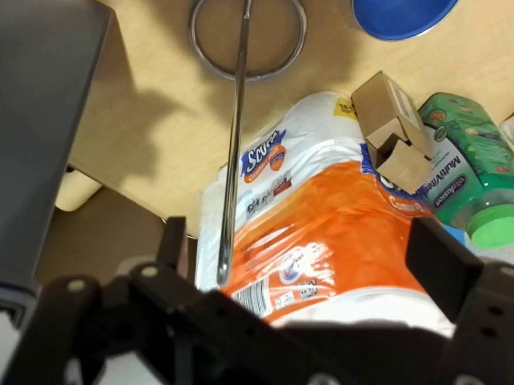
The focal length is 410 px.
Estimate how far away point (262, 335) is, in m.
0.084
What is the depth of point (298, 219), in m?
0.447
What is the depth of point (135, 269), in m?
0.116
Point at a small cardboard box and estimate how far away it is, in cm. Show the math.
Location: (396, 136)
Edges: (370, 79), (417, 189)
Span in pixels = √((417 - 370)² + (189 - 79)²) = 120 px
Physical span ≈ 15.1 cm
Distance = focal length × physical span / span in pixels = 410 × 15.1 / 120 = 51.6 cm
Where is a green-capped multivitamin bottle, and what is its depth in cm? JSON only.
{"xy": [480, 188], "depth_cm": 43.6}
